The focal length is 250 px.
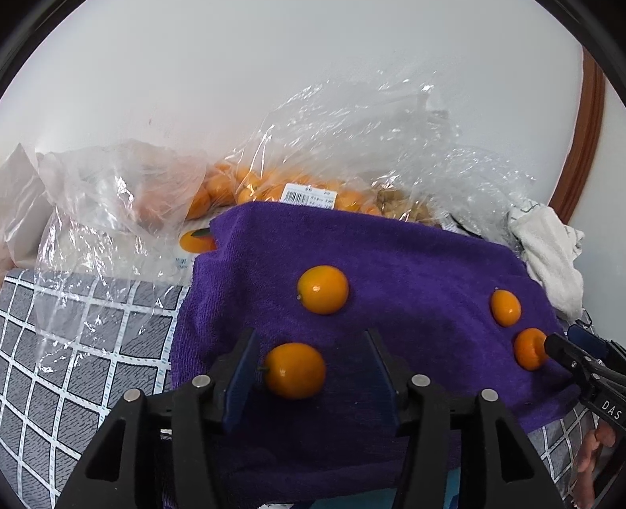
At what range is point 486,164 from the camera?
0.926 feet

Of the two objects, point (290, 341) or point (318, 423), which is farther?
point (290, 341)

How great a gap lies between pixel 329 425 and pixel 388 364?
6.0cm

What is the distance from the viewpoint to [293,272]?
0.622 ft

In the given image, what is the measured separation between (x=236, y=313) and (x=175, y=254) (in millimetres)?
102

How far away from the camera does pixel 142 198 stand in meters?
0.172

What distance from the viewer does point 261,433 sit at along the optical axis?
0.098 metres

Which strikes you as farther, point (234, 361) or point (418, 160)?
point (418, 160)

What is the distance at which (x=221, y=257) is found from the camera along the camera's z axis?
0.152 metres

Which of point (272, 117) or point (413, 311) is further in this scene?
point (272, 117)

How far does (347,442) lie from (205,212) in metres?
0.252

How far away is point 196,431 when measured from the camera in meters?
0.047

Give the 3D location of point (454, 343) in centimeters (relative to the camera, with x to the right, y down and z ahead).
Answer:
(11.5, 7.0, 16.4)

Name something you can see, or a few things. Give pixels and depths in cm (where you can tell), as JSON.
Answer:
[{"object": "mandarin", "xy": [529, 348]}, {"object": "small smooth orange fruit", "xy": [295, 370], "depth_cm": 10.6}, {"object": "checked tablecloth", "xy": [76, 353]}, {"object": "purple towel", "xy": [414, 266], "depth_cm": 23.0}]

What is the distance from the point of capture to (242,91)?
263 millimetres

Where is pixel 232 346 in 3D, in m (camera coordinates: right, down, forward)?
(-0.043, 0.049, 0.119)

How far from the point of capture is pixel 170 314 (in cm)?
14.4

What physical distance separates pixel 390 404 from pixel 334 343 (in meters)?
0.087
